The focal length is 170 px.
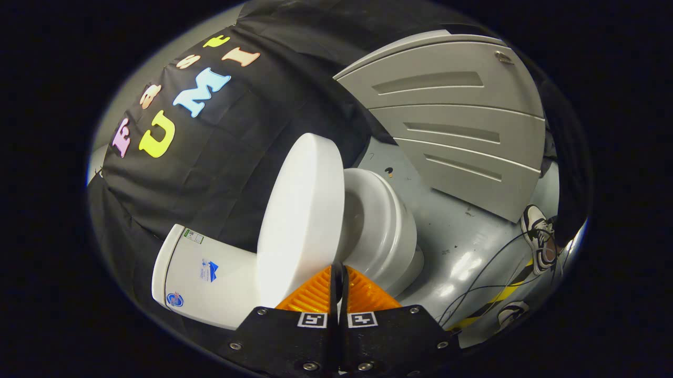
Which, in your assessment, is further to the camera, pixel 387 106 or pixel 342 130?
pixel 342 130

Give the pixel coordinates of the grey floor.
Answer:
(452, 247)

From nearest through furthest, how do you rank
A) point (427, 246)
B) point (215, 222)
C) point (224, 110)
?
1. point (427, 246)
2. point (224, 110)
3. point (215, 222)

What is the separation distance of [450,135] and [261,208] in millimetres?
1124

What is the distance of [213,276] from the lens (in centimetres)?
29.0

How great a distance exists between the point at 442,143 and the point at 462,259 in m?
0.404

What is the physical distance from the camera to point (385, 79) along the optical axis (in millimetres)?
219

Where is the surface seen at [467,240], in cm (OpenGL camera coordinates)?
(40.7, -18.0, -40.8)

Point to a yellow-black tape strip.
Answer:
(505, 294)

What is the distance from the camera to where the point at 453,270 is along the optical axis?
377mm

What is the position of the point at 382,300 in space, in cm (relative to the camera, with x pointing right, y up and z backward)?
(2.7, -8.2, -8.7)

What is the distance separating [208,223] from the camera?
0.871 metres

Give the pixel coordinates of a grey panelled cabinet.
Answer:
(452, 120)

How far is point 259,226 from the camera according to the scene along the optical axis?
42.78 inches

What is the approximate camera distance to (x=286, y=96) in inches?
33.88

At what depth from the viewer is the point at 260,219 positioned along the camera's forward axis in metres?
1.074

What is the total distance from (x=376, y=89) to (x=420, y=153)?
0.718 ft

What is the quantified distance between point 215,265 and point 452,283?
698 mm

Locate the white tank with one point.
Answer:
(205, 272)

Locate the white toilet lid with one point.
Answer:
(299, 210)

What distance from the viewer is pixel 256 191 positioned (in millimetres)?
1002

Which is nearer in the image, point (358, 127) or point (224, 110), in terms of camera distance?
point (224, 110)
